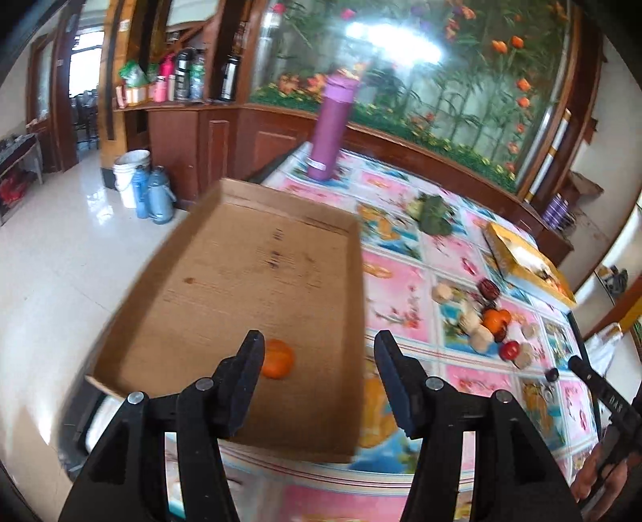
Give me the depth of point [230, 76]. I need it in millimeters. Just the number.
1059
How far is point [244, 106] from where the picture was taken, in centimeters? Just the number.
111.7
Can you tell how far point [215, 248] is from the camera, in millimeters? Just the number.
272
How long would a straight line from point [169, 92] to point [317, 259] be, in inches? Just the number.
65.3
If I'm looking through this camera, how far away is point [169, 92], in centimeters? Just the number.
104.9
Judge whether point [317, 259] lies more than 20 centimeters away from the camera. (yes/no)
yes
